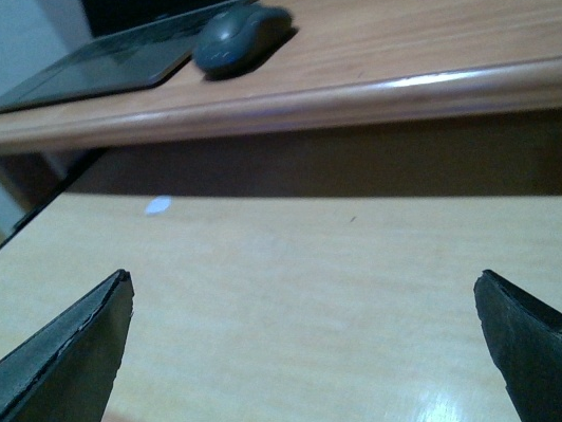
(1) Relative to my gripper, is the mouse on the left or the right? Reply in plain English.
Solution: The side of the gripper that the mouse is on is the left.
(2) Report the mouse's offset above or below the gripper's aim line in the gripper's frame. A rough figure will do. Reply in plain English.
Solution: The gripper-frame vertical offset from the gripper line to the mouse comes out to 12 millimeters up.
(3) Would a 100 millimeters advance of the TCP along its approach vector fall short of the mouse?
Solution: Yes.
